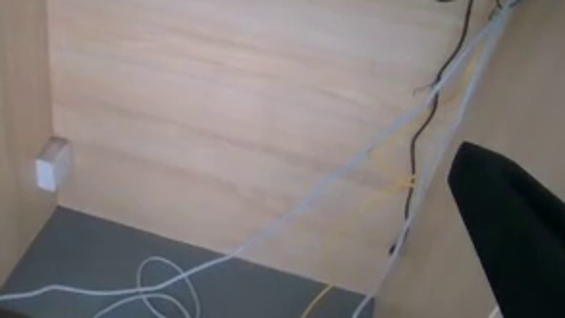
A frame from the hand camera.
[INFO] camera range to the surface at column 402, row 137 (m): 1.133
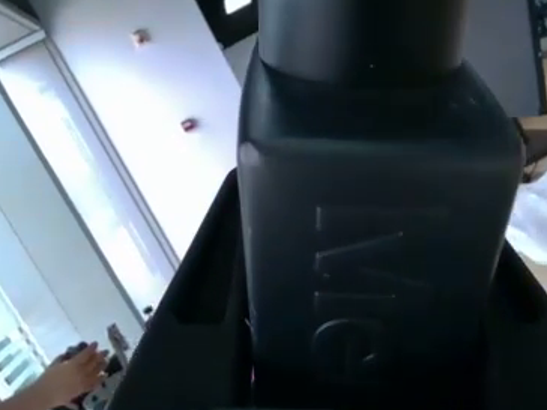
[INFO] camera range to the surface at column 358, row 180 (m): 0.061
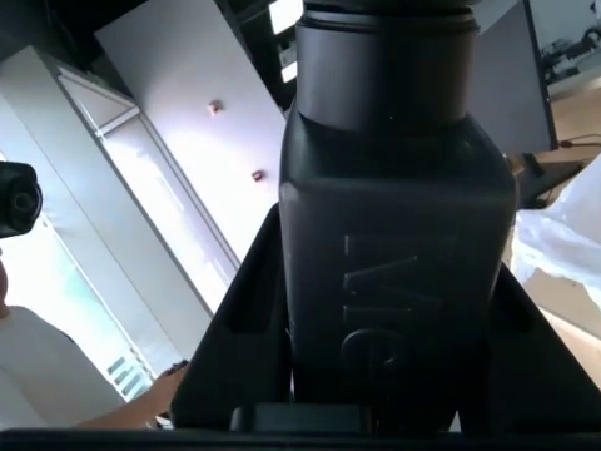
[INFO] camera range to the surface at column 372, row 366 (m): 0.077
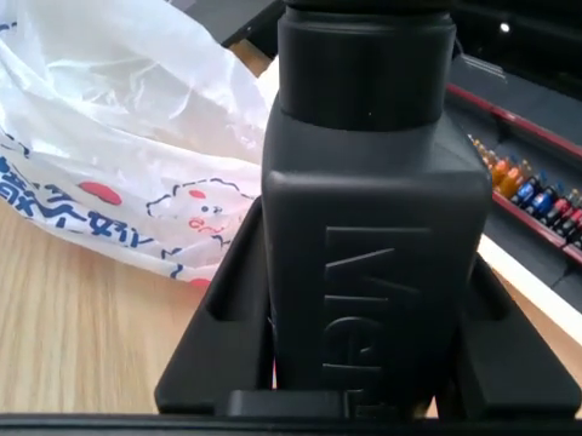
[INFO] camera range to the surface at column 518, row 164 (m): 2.095
